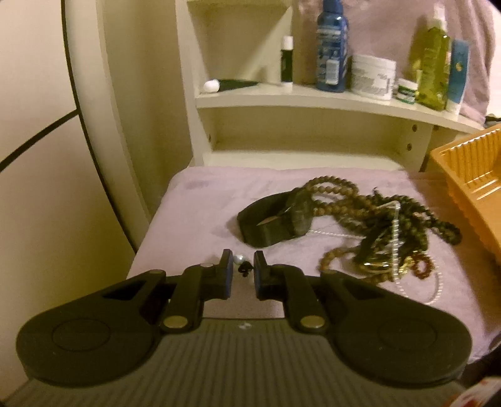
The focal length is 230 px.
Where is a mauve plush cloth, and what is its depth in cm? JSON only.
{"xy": [385, 28], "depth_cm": 22.6}
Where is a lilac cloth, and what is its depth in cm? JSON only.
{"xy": [193, 224], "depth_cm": 21.6}
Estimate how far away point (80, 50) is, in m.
0.229
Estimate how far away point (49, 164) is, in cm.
23.9
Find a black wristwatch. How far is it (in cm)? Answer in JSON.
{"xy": [281, 216], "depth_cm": 18.6}
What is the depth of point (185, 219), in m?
0.221
